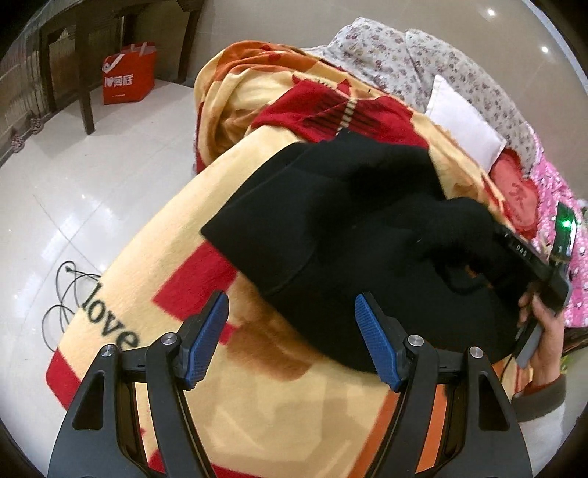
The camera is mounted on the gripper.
Checking: how far is the red-and-yellow blanket seen at (257,415) from my camera right now? Give it in metres. Leave out the unit.
Answer:
0.109
Checking: how far is the surface at (319,413) from my camera right now? Give it in metres. Leave out the unit.
Answer:
0.121
Checking: how far is the surface at (368,248) from my camera right now? Give it in metres. Leave out the unit.
Answer:
0.165
